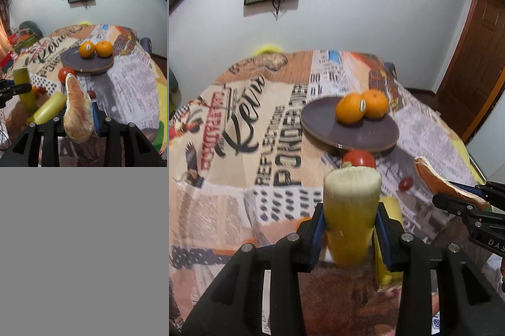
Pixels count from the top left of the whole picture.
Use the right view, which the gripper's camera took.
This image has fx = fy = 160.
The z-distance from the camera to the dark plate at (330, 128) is 0.282 meters.
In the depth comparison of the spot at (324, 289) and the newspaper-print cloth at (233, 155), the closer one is the spot at (324, 289).
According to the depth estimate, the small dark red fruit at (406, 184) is 0.225 meters from the camera.
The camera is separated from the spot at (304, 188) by 0.210 meters.
